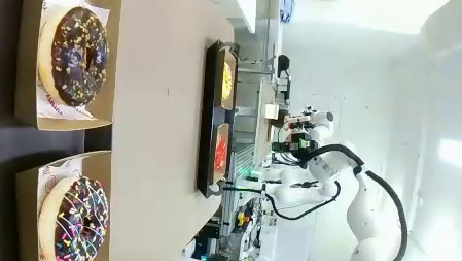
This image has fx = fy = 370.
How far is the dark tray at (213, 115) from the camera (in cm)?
92.5
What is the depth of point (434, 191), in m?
3.08
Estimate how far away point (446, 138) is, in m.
2.89
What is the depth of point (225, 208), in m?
2.61
